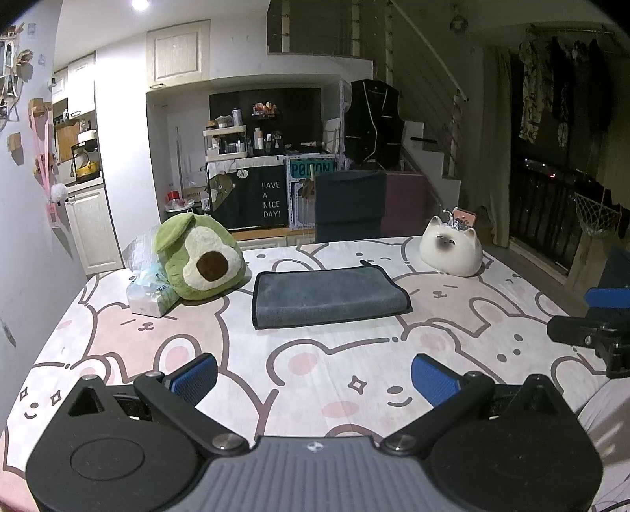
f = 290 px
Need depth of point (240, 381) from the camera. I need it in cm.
40.9

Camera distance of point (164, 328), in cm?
51.1

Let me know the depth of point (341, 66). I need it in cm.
167.4

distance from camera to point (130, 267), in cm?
50.3

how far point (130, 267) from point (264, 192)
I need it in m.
1.818

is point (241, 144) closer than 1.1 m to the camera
No.

